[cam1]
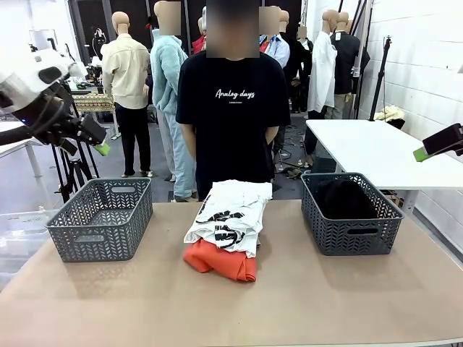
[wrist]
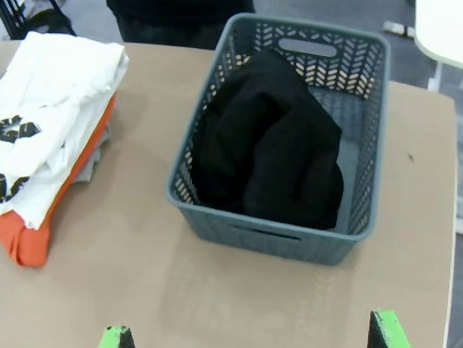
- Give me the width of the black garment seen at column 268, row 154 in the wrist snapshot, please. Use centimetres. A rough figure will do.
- ~16 cm.
